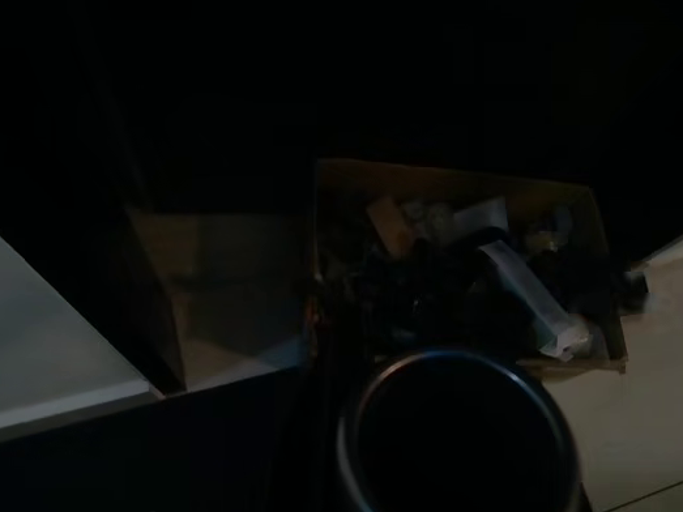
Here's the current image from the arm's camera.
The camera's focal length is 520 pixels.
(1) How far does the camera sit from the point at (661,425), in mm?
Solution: 776
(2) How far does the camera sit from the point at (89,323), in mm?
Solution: 444
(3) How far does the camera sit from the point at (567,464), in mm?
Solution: 64
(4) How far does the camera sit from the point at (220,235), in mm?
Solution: 812
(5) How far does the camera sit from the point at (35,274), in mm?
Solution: 372
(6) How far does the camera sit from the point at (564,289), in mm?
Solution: 672
